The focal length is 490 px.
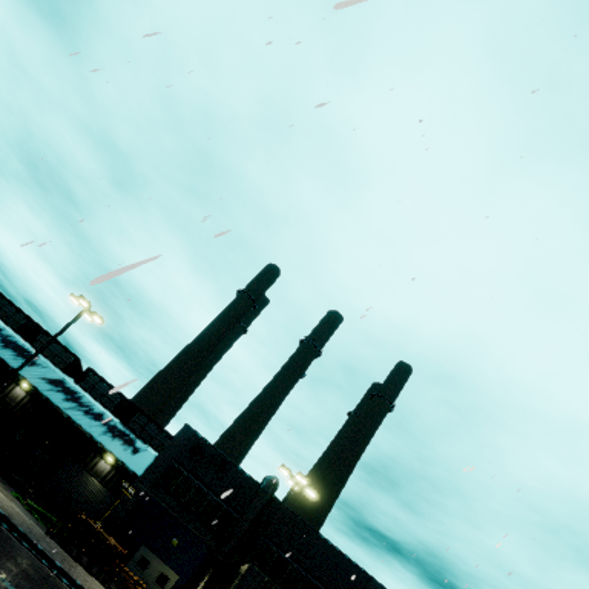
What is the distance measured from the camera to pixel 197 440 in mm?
33241

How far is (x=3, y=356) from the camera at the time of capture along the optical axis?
34.4 m

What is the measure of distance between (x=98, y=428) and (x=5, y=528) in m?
18.0

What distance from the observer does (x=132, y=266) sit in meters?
1.46

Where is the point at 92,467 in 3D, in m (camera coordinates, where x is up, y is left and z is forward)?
(-13.93, 16.24, 37.22)

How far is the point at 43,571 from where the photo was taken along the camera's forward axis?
53.4ft

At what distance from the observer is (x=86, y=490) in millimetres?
36555

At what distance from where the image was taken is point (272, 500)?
3259 cm

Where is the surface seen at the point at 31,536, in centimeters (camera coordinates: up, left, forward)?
(-996, 1083, 1869)

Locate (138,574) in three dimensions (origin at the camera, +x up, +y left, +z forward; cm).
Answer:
(-1741, 971, 2857)

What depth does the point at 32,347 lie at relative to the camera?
43.5m

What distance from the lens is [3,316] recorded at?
4435cm

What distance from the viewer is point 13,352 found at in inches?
1445
